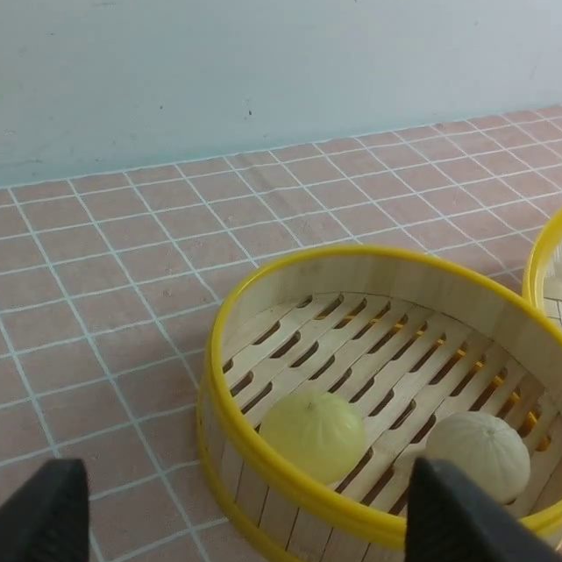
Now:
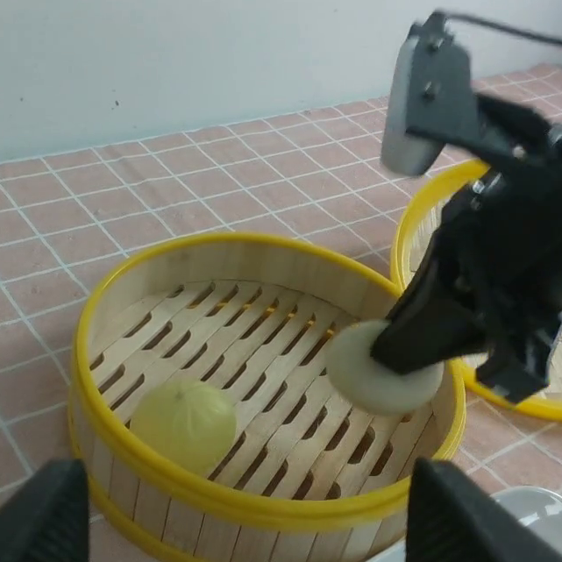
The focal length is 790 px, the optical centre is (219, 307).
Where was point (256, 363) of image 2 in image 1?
[384, 379]
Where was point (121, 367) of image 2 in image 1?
[249, 374]
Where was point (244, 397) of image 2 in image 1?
[371, 412]
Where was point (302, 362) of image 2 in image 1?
[431, 381]
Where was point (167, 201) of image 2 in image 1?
[295, 211]
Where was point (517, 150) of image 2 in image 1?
moved
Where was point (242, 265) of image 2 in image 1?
[372, 278]
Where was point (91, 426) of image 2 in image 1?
[222, 429]
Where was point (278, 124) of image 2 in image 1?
[409, 136]
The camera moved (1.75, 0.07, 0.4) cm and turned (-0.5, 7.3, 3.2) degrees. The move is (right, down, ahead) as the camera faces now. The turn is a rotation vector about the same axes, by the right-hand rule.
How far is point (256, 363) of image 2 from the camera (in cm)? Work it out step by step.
In image 1: (384, 379)
Lens distortion: small
Corrected for the turn = (384, 379) rotated by (0.5, -7.3, -3.2) degrees = (285, 364)
Shift in x = 285 - 256 = 29 px
Pixels from centre = 285 - 219 = 66 px
Depth = (focal length * move right - pixels from centre * move ahead) / shift = (790 * 1.75 - 66 * 0.4) / 29 = (1382.5 - 26.4) / 29 = 1356.1 / 29 = 46.8 cm
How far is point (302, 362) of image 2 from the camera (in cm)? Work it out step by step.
In image 1: (431, 381)
Lens distortion: small
Corrected for the turn = (431, 381) rotated by (0.5, -7.3, -3.2) degrees = (330, 363)
Shift in x = 330 - 302 = 28 px
Pixels from centre = 330 - 219 = 111 px
Depth = (focal length * move right - pixels from centre * move ahead) / shift = (790 * 1.75 - 111 * 0.4) / 28 = (1382.5 - 44.4) / 28 = 1338.1 / 28 = 47.8 cm
